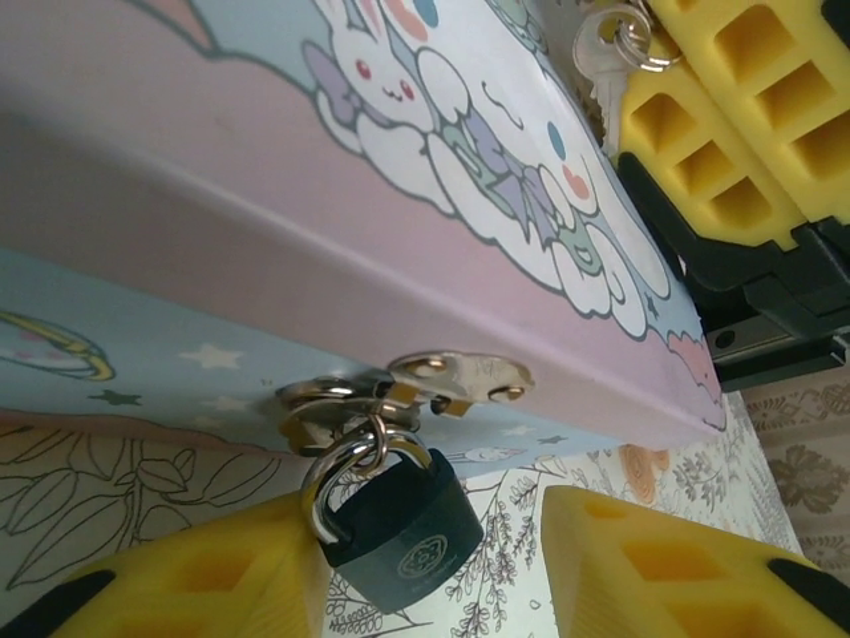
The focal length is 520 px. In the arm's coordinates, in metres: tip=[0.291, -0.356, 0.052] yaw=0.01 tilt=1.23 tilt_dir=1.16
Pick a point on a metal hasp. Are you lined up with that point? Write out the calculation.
Metal hasp: at (446, 382)
Where the gripper would land, going straight down: (439, 509)
Error right in the picture ≈ -0.030 m
Error up in the picture ≈ 0.006 m
Picture right, in the arm's axes = (cos(yaw), sin(yaw)) = (cos(0.01), sin(0.01)) = (1.000, 0.010)
Picture up, in the arm's axes = (-sin(yaw), cos(yaw)) = (-0.010, 1.000)
Move = error right * picture right + error up * picture up = -0.030 * (1.000, 0.010) + 0.006 * (-0.010, 1.000) = (-0.030, 0.006) m
Goal = tip + move = (0.291, -0.356) + (-0.030, 0.006) = (0.261, -0.350) m
Length of the move = sqrt((-0.030)^2 + 0.006^2) = 0.031 m
Lined up (within 0.02 m)? 0.031 >= 0.02, so no
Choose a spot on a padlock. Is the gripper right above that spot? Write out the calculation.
Padlock: at (405, 532)
Where the gripper would land, going straight down: (439, 509)
Error right in the picture ≈ -0.016 m
Error up in the picture ≈ -0.007 m
Picture right, in the arm's axes = (cos(yaw), sin(yaw)) = (cos(0.01), sin(0.01)) = (1.000, 0.010)
Picture up, in the arm's axes = (-sin(yaw), cos(yaw)) = (-0.010, 1.000)
Move = error right * picture right + error up * picture up = -0.016 * (1.000, 0.010) + (-0.007) * (-0.010, 1.000) = (-0.016, -0.007) m
Goal = tip + move = (0.291, -0.356) + (-0.016, -0.007) = (0.275, -0.363) m
Length of the move = sqrt((-0.016)^2 + (-0.007)^2) = 0.017 m
Lined up (within 0.02 m)? 0.017 < 0.02, so yes
